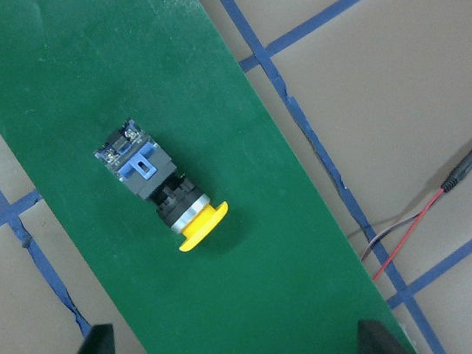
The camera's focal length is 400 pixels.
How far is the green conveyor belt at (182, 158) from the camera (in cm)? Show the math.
Actual size ≈ 14.4 cm
Opposite edges: (69, 234), (262, 106)
Apparent size = √((262 − 69)² + (234 − 106)²) = 232 px
Depth = focal length × actual size ÷ apparent size = 400 × 14.4 ÷ 232 = 24.8 cm
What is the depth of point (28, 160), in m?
0.244
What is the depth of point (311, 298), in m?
0.261
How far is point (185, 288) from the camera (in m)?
0.253
